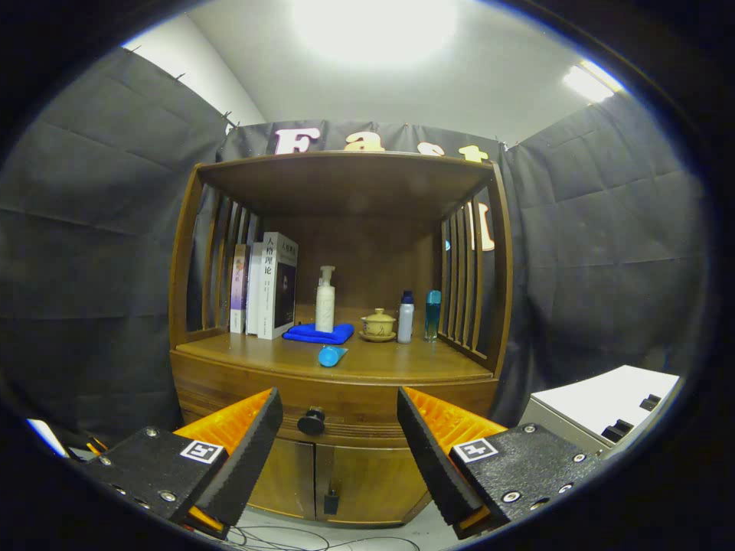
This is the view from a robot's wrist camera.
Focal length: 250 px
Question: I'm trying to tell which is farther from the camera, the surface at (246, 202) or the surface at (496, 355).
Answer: the surface at (246, 202)

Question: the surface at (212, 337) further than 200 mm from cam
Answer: yep

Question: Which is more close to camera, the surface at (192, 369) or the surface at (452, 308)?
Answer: the surface at (192, 369)

